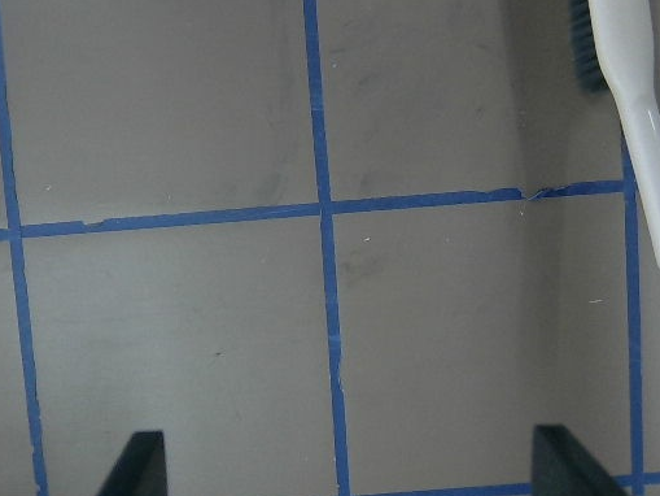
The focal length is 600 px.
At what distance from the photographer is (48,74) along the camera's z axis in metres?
0.448

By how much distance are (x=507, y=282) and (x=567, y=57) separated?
0.179 m

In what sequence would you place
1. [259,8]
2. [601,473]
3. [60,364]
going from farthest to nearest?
1. [60,364]
2. [259,8]
3. [601,473]

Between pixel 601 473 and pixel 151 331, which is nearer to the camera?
pixel 601 473

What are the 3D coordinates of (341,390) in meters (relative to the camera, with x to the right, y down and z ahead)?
(0.009, 0.114, 0.488)

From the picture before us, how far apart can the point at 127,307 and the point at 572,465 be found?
40.4 centimetres

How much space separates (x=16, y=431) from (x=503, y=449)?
15.57 inches

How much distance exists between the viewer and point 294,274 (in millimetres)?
475

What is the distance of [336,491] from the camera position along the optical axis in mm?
498

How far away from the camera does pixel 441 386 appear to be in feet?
1.610

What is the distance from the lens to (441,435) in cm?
49.6

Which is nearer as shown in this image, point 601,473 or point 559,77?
point 601,473

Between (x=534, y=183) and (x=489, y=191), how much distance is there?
0.117ft

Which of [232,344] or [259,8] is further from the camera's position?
[232,344]

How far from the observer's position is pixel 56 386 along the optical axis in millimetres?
480

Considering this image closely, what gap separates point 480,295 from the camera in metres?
0.483

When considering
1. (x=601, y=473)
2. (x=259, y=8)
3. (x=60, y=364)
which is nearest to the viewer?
(x=601, y=473)

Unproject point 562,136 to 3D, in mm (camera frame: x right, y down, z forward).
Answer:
(180, -86, 469)

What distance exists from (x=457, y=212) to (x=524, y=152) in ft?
0.228

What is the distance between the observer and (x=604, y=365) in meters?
0.493

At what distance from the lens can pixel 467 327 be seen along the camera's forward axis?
0.486 meters

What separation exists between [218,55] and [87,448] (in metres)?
0.332

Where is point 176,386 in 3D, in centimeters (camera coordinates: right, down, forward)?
(-12.3, 11.1, 48.3)
